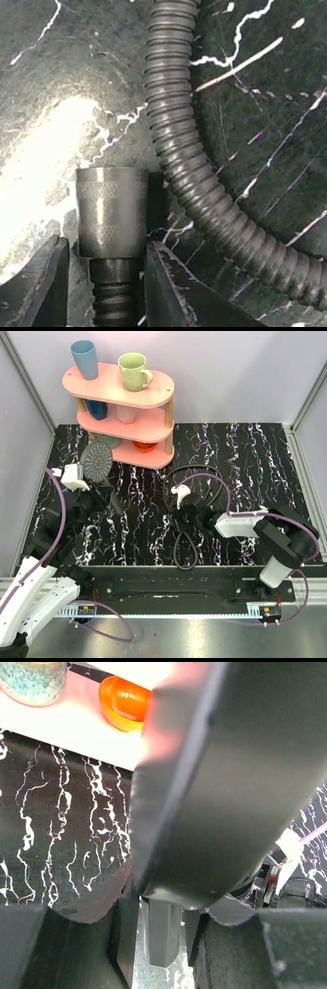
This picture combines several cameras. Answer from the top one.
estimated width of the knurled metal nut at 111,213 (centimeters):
2
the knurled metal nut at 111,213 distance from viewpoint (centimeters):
14
